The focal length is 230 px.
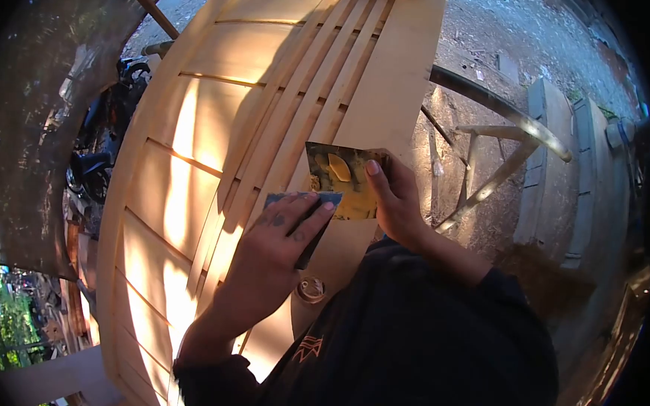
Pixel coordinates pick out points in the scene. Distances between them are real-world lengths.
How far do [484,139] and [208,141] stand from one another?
5.363 feet

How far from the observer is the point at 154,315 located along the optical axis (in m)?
0.457

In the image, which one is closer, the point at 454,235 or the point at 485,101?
the point at 485,101

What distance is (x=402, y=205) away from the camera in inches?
9.35

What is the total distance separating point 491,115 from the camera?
49.60 inches

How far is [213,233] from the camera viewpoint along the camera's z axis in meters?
0.440

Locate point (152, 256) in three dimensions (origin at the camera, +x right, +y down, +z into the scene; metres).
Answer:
(-0.451, 0.141, 0.469)

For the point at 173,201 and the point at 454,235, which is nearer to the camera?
the point at 173,201

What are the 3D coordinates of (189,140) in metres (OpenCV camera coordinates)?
(-0.324, -0.154, 0.471)

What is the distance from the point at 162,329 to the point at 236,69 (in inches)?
28.83

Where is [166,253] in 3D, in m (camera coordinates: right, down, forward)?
(-0.394, 0.127, 0.464)

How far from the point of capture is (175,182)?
47.0 centimetres

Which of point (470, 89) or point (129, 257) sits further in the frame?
point (129, 257)

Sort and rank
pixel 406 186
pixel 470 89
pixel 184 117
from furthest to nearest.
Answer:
pixel 184 117 > pixel 470 89 > pixel 406 186

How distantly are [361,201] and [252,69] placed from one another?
42.7 cm

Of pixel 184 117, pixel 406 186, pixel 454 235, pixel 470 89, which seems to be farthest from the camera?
pixel 454 235

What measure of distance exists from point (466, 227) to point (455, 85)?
1.036 metres

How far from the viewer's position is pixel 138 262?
1.557ft

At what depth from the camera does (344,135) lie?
0.416m

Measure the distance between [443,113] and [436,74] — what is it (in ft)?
3.370

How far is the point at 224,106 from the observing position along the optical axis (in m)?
0.464

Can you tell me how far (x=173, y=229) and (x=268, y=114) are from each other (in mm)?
349

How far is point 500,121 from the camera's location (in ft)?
4.139
